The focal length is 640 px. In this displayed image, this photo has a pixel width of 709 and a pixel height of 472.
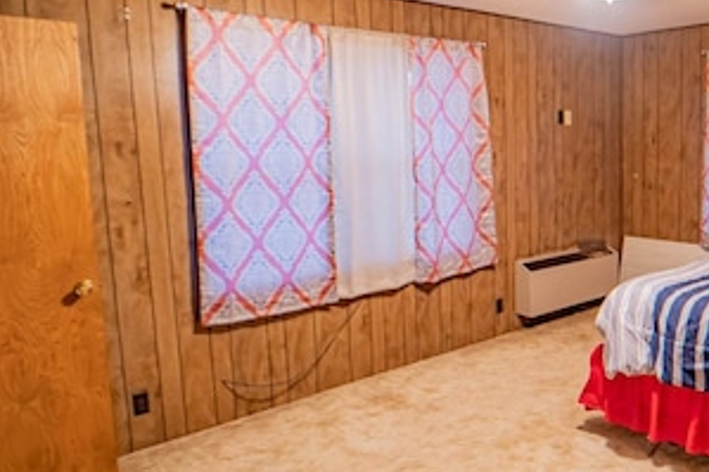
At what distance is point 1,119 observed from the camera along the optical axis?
2.85m

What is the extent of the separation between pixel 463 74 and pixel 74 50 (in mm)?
2227

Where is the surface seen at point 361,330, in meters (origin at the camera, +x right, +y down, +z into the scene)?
(0.09, 0.57, 4.06)

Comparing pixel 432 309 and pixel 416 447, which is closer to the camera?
pixel 416 447

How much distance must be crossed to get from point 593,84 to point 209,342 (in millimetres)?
3456

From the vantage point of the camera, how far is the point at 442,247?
426cm

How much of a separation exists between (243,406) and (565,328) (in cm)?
231

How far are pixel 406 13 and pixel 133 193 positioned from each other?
1885 millimetres

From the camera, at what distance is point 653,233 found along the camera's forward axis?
197 inches

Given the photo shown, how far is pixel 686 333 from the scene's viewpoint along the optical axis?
253 cm

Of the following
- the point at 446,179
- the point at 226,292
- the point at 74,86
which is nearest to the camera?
the point at 74,86

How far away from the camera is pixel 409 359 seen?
4.27 metres

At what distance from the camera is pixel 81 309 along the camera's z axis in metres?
3.08

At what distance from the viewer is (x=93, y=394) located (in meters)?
3.14

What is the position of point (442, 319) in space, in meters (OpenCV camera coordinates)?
(0.63, 0.56, 4.37)

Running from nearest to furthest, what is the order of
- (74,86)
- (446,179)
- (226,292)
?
1. (74,86)
2. (226,292)
3. (446,179)

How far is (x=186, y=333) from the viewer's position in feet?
11.7

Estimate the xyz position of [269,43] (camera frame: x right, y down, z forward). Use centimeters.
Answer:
(-40, -101, 350)

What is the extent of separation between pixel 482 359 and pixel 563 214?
1446 mm

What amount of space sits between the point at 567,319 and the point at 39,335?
11.2 ft

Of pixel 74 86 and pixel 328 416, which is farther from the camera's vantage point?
pixel 328 416

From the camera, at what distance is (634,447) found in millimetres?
2825

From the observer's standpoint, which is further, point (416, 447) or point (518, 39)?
point (518, 39)
